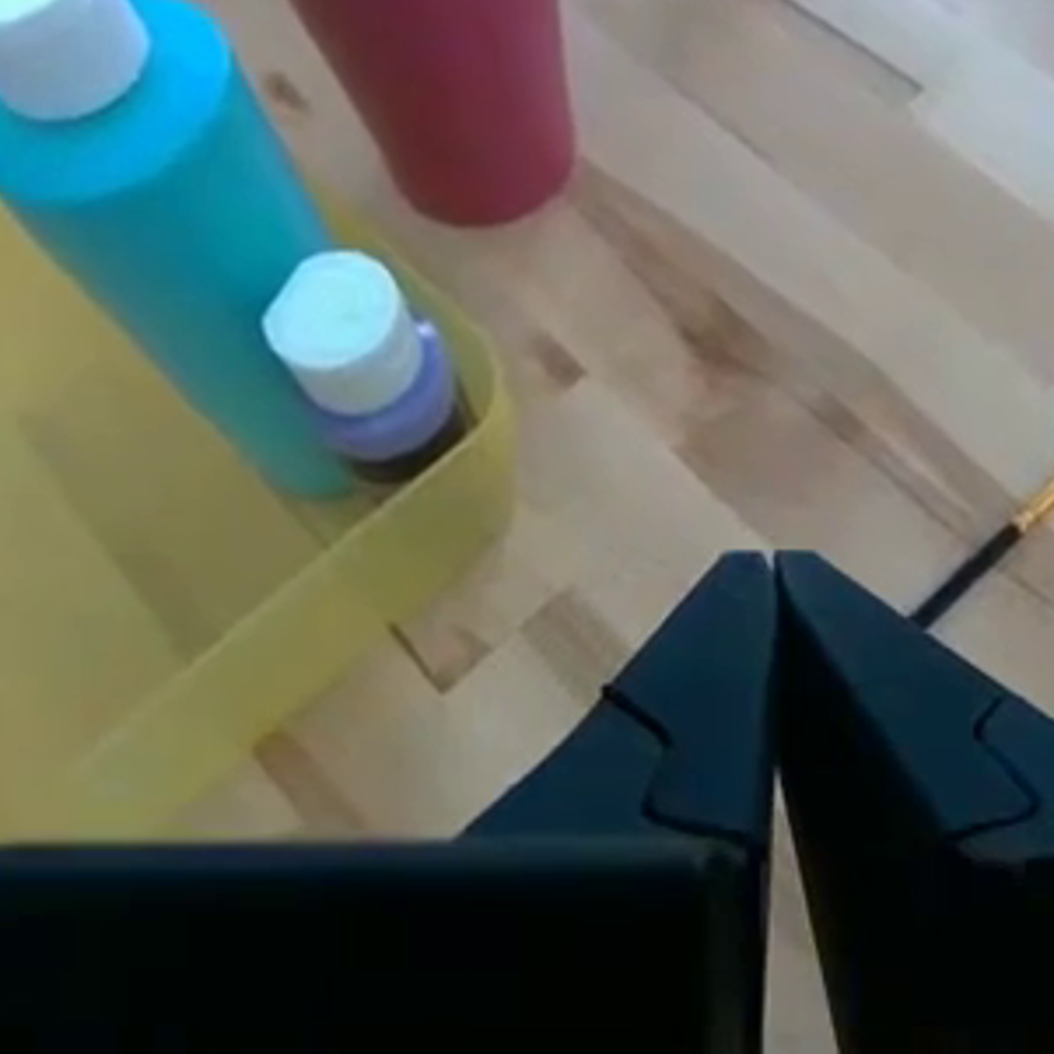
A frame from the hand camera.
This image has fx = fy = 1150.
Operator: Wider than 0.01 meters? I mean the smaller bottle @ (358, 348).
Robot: yes
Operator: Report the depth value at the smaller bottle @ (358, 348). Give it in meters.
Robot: I'd say 0.217 meters.
